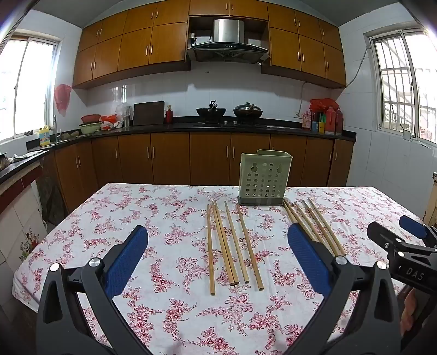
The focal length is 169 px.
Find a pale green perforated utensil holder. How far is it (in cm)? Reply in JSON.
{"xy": [263, 177], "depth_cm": 41.9}
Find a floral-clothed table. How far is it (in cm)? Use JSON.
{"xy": [164, 218], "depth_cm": 37.4}
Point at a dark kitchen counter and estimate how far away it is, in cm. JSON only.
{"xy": [218, 126], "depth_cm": 148.8}
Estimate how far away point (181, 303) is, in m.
0.179
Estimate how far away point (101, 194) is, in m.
0.458
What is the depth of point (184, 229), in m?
0.342
